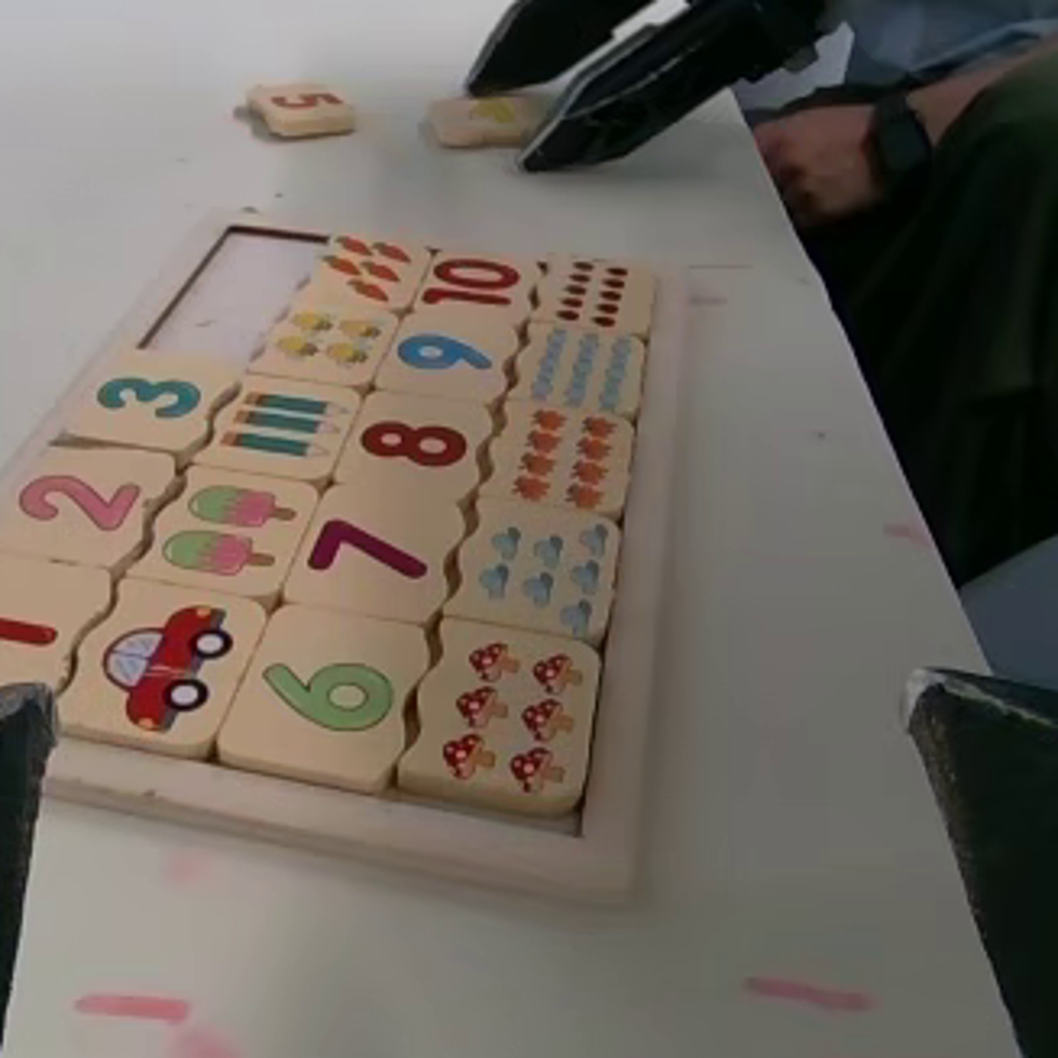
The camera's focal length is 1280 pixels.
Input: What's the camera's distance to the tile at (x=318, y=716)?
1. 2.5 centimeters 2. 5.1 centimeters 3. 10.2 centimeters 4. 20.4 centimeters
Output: 4. 20.4 centimeters
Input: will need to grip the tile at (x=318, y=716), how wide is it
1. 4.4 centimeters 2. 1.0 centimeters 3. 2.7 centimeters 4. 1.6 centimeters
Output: 3. 2.7 centimeters
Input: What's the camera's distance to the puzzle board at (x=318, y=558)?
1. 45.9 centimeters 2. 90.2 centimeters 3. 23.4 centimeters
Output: 3. 23.4 centimeters
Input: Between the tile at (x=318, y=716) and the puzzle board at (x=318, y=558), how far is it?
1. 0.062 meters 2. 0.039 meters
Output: 2. 0.039 meters
